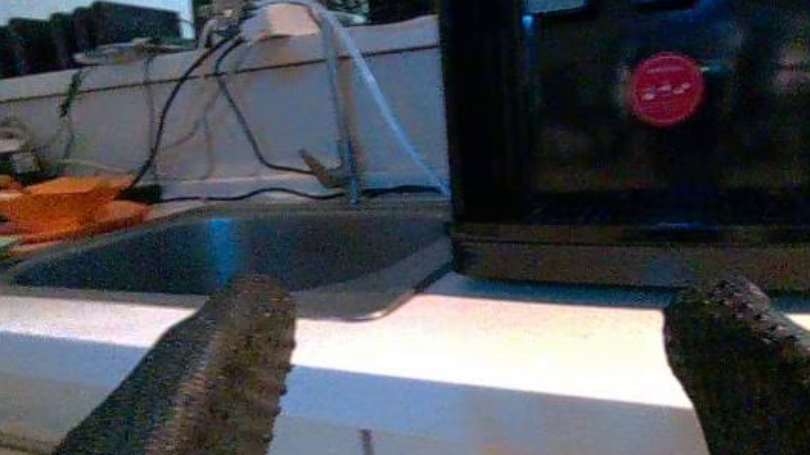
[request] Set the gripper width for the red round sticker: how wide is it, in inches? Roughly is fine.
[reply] Looks like 2 inches.
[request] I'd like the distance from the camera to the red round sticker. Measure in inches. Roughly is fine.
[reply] That's 16 inches.
